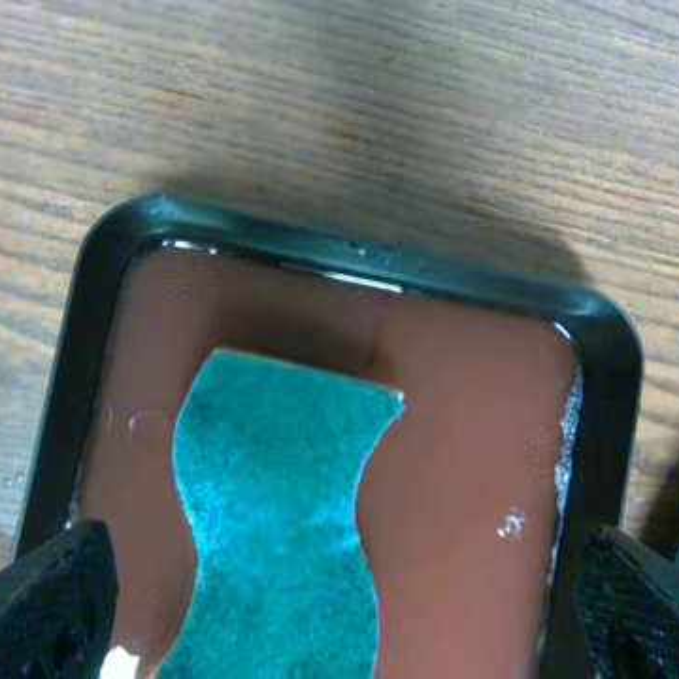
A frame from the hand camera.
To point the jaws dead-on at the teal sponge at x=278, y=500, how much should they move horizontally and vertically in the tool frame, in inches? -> Aligning the claw with the teal sponge at x=278, y=500 in the gripper's frame takes 0.9 inches to the left and 2.4 inches down.
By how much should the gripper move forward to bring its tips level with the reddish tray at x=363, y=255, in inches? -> Counting only the direction the gripper points, the reddish tray at x=363, y=255 is ahead of the jaw tips by 5.2 inches.
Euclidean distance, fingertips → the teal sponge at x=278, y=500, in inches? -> Measured at the fingertips, my distance to the teal sponge at x=278, y=500 is 4.2 inches.
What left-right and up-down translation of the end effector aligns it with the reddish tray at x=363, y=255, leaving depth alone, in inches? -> Aligning the claw with the reddish tray at x=363, y=255 in the tool frame takes 0.2 inches to the right and 0.2 inches up.
